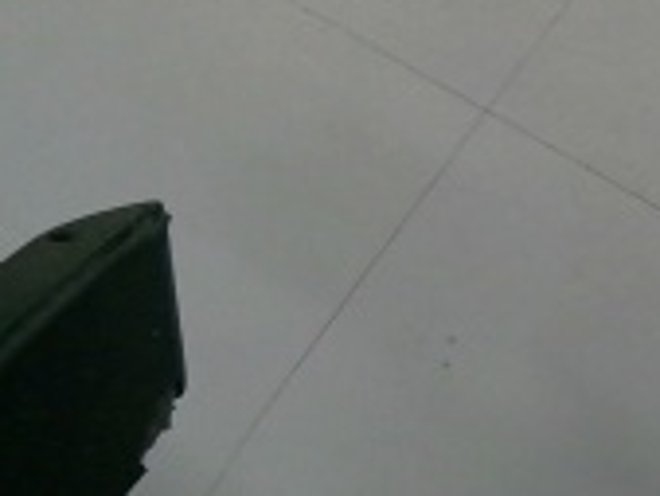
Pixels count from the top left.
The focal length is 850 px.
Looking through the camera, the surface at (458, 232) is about 7 inches away.
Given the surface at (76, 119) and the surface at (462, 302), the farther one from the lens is the surface at (76, 119).
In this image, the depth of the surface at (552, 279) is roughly 7 inches.
